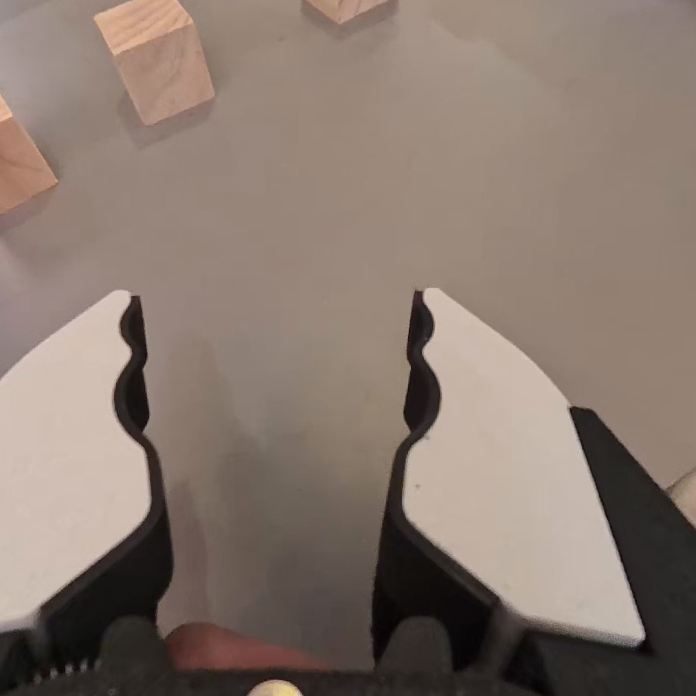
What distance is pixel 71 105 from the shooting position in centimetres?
27.5

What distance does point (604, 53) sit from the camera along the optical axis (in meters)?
0.26

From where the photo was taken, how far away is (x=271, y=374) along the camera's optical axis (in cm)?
19.1

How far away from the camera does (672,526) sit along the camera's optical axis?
0.08 metres

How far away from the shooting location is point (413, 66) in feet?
0.88

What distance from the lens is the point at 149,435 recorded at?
182 mm

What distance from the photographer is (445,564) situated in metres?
0.07

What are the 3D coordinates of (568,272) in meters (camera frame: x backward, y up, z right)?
(-0.203, 0.028, 0.074)

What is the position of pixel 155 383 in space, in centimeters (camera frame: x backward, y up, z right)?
(-19.1, -1.2, -7.0)

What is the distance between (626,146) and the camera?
0.23m

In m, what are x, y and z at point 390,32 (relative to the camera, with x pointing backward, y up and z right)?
(-0.281, 0.162, 0.019)

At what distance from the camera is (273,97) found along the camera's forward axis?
0.26 metres
